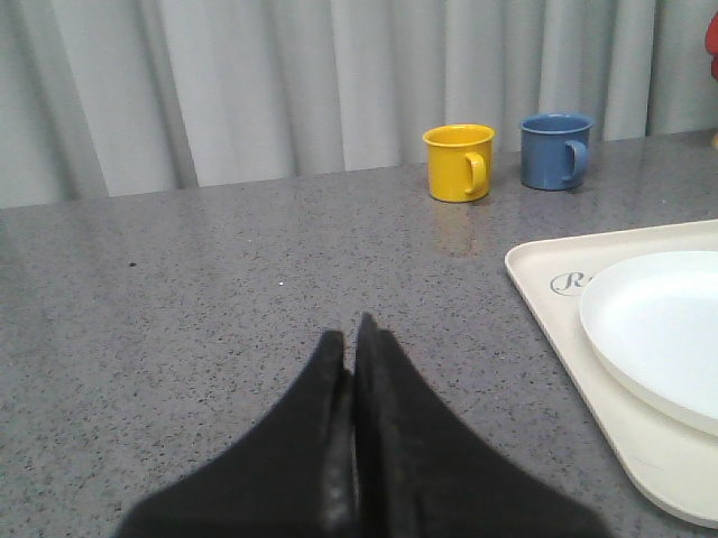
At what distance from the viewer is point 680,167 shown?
2.105ft

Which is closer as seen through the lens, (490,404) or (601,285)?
(490,404)

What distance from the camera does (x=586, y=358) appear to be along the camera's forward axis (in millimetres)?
356

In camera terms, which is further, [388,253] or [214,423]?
[388,253]

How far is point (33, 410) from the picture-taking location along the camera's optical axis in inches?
14.52

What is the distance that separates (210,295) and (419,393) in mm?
416

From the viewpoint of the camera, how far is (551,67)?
2.302 feet

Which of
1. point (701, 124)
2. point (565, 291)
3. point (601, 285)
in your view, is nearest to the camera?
point (601, 285)

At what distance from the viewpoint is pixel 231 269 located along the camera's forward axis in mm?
523

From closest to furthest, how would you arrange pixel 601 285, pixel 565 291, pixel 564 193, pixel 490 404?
pixel 490 404
pixel 601 285
pixel 565 291
pixel 564 193

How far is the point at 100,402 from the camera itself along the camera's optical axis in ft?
1.211

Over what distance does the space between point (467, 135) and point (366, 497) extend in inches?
23.02

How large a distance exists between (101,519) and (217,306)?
0.652 feet

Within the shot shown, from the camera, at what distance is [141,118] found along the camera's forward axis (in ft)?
2.290

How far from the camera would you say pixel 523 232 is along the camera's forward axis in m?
0.533

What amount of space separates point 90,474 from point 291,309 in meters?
0.182

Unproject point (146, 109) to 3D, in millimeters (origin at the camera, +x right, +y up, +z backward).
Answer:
(-268, 169, -695)

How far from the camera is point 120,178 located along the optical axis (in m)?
0.730

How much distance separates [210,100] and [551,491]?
694 millimetres

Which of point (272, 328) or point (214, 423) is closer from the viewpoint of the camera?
point (214, 423)

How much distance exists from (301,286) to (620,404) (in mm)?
264

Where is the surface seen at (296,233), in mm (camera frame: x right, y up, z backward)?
(-67, 11, -583)

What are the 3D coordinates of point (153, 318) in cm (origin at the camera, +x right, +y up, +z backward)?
(-17.1, -6.2, -45.7)
